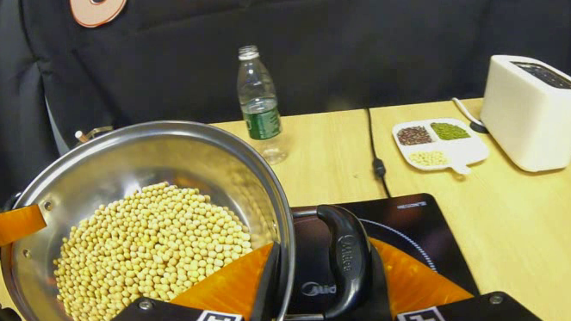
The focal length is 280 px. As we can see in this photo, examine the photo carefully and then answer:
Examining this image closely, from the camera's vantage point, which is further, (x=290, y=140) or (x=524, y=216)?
(x=290, y=140)

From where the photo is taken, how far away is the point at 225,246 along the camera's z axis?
0.206m

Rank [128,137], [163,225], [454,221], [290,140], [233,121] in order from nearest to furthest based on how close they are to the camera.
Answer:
[163,225], [128,137], [454,221], [290,140], [233,121]

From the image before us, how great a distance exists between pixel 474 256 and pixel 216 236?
28.2cm

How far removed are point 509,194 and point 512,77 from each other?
0.693ft

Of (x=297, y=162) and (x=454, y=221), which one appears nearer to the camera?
(x=454, y=221)

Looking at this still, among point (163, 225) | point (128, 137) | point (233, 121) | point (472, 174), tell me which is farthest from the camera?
point (233, 121)

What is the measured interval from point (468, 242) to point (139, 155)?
39.3 centimetres

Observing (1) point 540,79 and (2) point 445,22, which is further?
(2) point 445,22

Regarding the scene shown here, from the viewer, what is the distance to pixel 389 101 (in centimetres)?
67.9

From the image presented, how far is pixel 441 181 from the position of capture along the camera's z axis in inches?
14.78

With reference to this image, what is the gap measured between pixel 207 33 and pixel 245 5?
0.124 metres

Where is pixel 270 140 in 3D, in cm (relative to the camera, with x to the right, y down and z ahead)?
(-2.6, -3.9, 48.6)

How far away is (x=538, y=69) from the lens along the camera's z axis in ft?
0.955

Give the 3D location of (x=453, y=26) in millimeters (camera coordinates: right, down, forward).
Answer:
(413, -367, 511)

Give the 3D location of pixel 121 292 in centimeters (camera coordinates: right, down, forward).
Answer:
(-13.6, 12.8, 17.0)

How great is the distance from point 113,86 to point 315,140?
25.84 inches

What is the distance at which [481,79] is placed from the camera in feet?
1.941

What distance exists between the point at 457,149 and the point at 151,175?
0.461 m

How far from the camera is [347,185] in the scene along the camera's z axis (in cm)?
42.6

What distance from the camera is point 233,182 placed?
8.81 inches

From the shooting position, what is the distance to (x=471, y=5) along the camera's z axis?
461 millimetres

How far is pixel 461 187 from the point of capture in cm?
35.2
